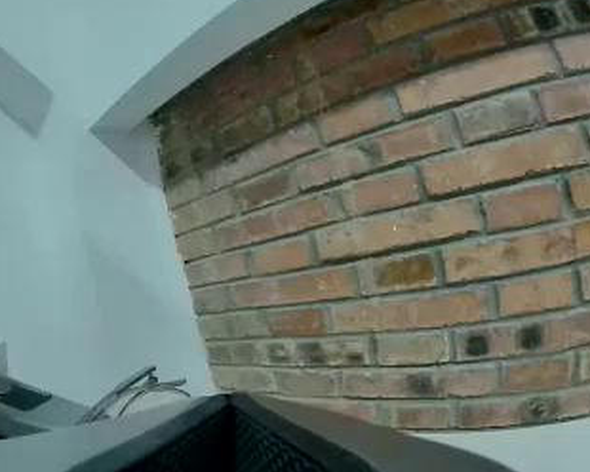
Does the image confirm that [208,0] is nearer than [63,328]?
Yes

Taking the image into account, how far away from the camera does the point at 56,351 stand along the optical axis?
0.349 m

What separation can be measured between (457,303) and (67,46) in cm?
81.0

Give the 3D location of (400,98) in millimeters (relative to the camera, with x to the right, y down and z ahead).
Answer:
(163, -206, 414)

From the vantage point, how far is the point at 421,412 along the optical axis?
415 millimetres

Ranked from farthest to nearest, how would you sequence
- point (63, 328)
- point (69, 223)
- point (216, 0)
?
point (69, 223), point (63, 328), point (216, 0)

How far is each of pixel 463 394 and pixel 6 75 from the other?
1005 mm

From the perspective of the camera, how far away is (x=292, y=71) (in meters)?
0.469

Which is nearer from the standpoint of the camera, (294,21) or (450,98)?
(450,98)

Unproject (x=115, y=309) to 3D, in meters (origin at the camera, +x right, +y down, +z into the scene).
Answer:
(-0.331, 0.136, 0.453)

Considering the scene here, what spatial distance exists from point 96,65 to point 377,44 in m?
0.493

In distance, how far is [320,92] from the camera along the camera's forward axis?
45.5 centimetres

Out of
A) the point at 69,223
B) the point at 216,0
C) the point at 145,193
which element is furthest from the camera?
the point at 145,193

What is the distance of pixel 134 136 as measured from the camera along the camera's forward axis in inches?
22.34

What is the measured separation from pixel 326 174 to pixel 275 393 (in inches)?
16.49

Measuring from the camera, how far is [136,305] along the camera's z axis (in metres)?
0.490

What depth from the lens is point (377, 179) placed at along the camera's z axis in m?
0.433

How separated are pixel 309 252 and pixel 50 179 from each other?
49.2 cm

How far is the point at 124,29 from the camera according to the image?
1.238 feet

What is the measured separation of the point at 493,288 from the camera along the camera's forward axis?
14.89 inches

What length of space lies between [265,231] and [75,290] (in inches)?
14.19

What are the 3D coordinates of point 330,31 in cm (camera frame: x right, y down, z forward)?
(7.1, -34.5, 44.1)
